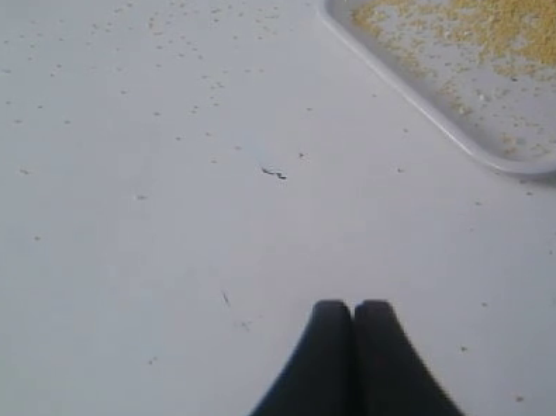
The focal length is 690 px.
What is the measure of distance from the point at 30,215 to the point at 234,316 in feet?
0.401

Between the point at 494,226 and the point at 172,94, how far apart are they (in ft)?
0.630

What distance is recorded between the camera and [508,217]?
0.284m

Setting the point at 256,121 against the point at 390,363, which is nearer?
the point at 390,363

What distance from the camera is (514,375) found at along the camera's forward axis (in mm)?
239

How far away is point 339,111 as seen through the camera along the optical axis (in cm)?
34.9

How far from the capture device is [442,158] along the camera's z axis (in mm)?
314

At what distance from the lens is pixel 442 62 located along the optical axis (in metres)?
0.356

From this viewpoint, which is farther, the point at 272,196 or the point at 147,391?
the point at 272,196

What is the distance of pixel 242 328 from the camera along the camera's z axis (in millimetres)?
274

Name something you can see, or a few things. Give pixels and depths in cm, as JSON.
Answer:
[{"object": "tray", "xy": [529, 155], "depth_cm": 30.4}]

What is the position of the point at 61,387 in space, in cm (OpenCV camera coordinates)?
(-8.0, 6.6, 27.4)

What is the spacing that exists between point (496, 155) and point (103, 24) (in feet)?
0.877

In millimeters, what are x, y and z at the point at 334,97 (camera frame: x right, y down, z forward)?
(29, -58, 357)

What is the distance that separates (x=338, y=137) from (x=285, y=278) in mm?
86

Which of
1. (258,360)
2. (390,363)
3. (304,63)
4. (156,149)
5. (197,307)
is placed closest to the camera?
(390,363)

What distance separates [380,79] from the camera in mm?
358

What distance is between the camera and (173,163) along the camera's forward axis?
1.133 ft
